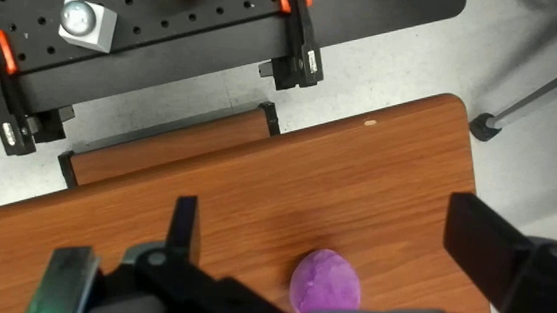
Comparing how far the purple ball at <324, 282> and the spot at pixel <403, 81> are from the camera, the farther is the spot at pixel <403, 81>.
Seen from the camera, the spot at pixel <75, 160> lies at a depth of 103 centimetres.
From where the picture was taken, the spot at pixel <68, 89> is about 40 centimetres away.
A straight line from the purple ball at <324, 282> to the spot at pixel <403, 81> would be 93 centimetres long.
Between the spot at pixel <434, 68> and the spot at pixel <137, 74>, the one that comes first in depth is the spot at pixel <137, 74>.
Between the spot at pixel <210, 302> and the spot at pixel <207, 82>, the more distant from the lens is the spot at pixel <207, 82>.
Measured in 3D, the distance from the spot at pixel <434, 68> to the spot at pixel <207, 82> is 60 centimetres.
